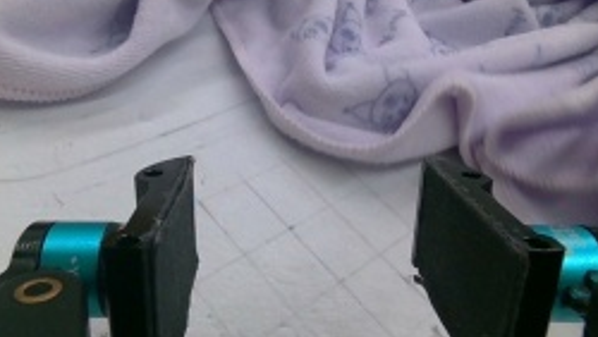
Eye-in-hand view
Which has the larger distance to the camera, the towel at (x=417, y=41) or the point at (x=163, y=278)? -> The towel at (x=417, y=41).
Report the depth value at the point at (x=493, y=321). -> ~0.077 metres.
Tell me the distance from the viewpoint to the point at (x=259, y=280). -> ~0.153 metres.
I need to know: is the point at (x=175, y=82) nearer the camera than the point at (x=479, y=309) is? True or false? -> False.
Tell me the distance between the camera and the point at (x=130, y=204). -> ~0.159 metres.
Tell me the distance between the camera and the point at (x=283, y=37). -> ~0.230 metres.
